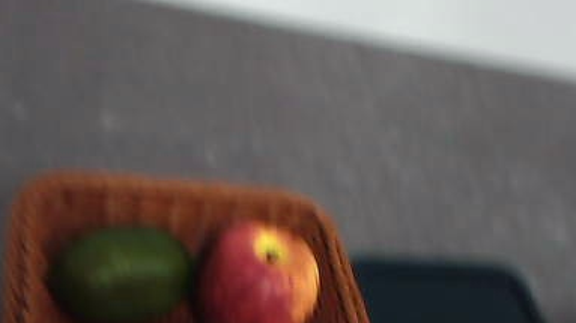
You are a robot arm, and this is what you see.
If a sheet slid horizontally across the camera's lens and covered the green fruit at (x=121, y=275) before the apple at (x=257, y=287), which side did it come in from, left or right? left
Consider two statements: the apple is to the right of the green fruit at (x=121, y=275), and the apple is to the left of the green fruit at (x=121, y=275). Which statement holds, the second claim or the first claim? the first claim
